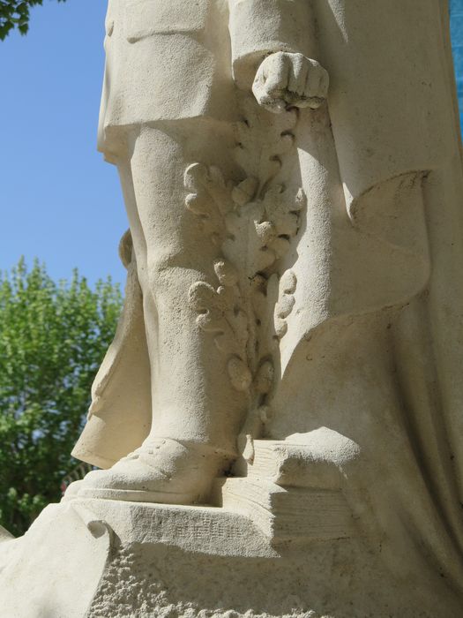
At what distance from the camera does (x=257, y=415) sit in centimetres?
297

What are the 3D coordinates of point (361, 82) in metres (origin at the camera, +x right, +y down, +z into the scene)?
(0.36, -0.63, 2.91)

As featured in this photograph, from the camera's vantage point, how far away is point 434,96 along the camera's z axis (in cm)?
300

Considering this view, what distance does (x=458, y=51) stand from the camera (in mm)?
6043

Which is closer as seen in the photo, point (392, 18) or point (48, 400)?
point (392, 18)

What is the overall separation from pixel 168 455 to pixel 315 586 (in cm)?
52

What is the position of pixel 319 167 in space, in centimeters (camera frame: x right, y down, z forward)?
(24, -39, 292)

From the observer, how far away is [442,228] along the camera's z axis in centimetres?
300

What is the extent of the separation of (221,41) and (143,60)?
9.1 inches

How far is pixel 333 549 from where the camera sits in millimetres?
2791

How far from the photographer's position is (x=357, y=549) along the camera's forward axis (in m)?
2.83

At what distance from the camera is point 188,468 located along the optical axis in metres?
2.87

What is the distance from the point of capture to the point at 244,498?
2801 mm

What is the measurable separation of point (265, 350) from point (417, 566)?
2.40ft

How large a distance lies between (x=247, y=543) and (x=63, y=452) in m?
11.1

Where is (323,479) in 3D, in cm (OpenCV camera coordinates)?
(24, 45, 278)

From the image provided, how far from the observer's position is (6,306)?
1458 cm

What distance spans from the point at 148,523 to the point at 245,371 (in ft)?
1.81

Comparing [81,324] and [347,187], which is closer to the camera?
[347,187]

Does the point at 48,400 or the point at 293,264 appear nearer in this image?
the point at 293,264

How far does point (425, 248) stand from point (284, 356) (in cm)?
50
